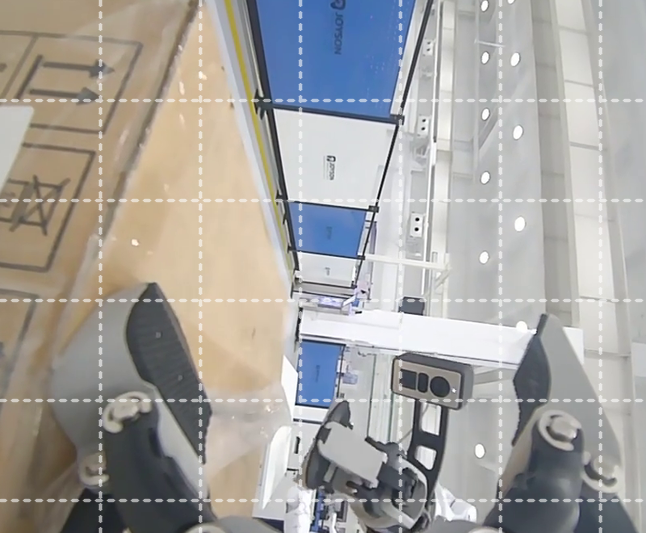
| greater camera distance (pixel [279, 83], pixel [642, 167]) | pixel [642, 167] |
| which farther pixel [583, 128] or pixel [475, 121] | pixel [475, 121] |
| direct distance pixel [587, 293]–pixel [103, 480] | 5.6 m |
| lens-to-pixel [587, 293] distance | 4.6 m |
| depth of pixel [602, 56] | 5.2 m |
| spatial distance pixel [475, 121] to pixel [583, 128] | 2.5 m |
